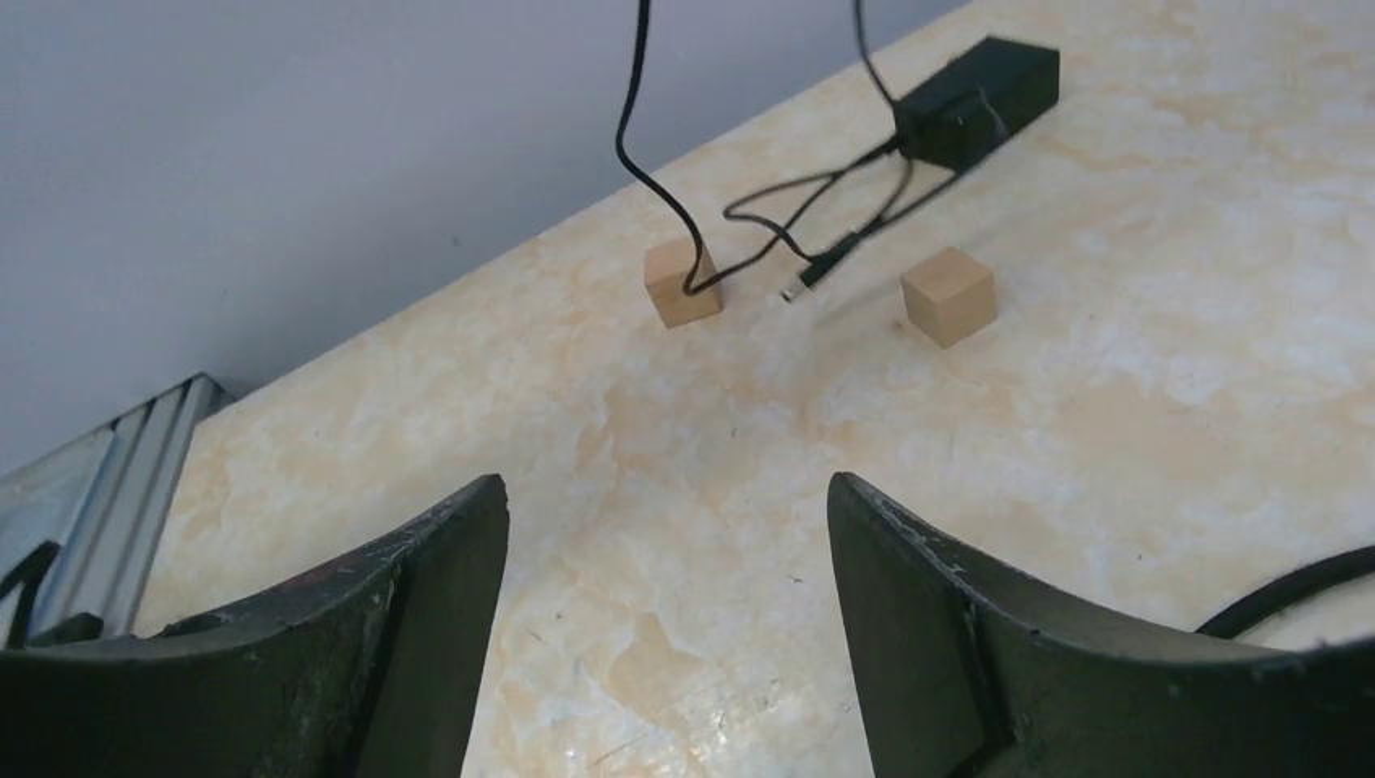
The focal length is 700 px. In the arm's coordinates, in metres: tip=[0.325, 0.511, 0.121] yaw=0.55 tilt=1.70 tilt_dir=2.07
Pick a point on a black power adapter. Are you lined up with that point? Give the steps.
Black power adapter: pixel (972, 106)
Spot straight below the gripper: (782, 692)
Gap right in the image ≈ 0.133 m
Gap up in the image ≈ 0.241 m
Image right, in the arm's axes = (cos(yaw), sin(yaw)) = (cos(0.55), sin(0.55)) = (0.853, 0.523)
Image up, in the arm's axes = (-sin(yaw), cos(yaw)) = (-0.523, 0.853)
Move = gap right × image right + gap up × image up = 0.133 × (0.853, 0.523) + 0.241 × (-0.523, 0.853) = (-0.013, 0.275) m
New position = tip + move = (0.325, 0.511) + (-0.013, 0.275) = (0.312, 0.786) m
Distance to move = √((-0.013)² + 0.275²) = 0.275 m
Lined up (within 0.02 m)? 0.275 ≥ 0.02, so no
